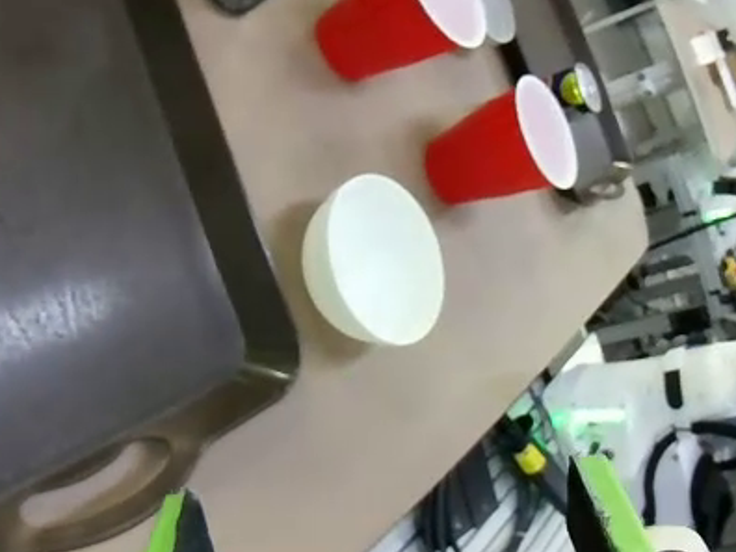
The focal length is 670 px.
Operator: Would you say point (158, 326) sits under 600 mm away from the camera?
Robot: yes
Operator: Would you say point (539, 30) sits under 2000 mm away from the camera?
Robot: yes
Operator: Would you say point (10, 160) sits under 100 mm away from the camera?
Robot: no
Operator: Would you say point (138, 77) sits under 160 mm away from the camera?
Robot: no
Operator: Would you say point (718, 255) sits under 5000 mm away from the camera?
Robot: yes
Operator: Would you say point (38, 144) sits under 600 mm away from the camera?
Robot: yes
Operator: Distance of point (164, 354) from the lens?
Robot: about 344 mm
